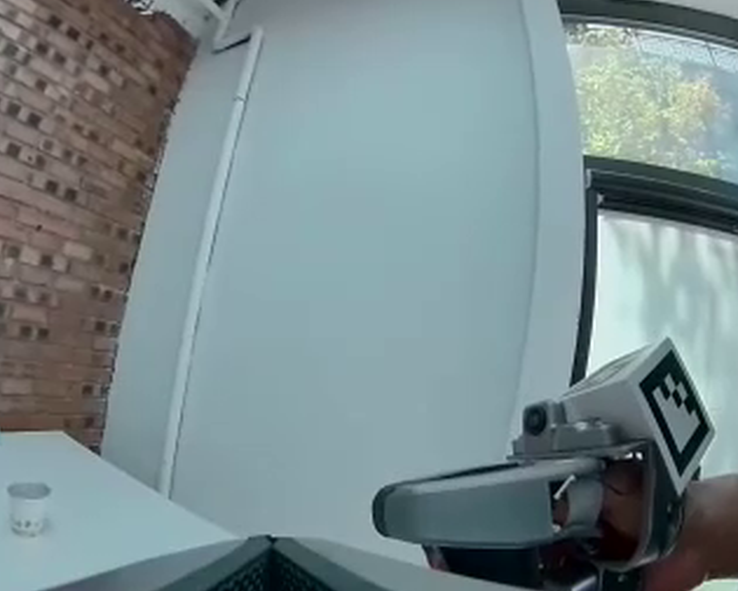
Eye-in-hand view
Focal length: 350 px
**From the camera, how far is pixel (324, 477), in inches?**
about 30.5 in

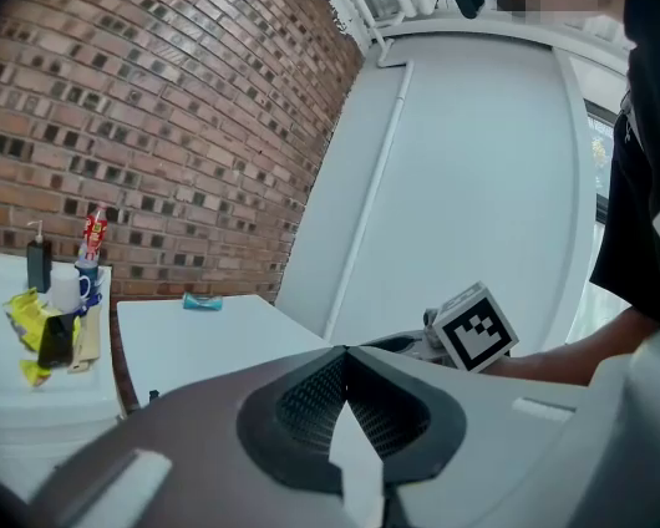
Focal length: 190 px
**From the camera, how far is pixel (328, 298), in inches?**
about 38.4 in

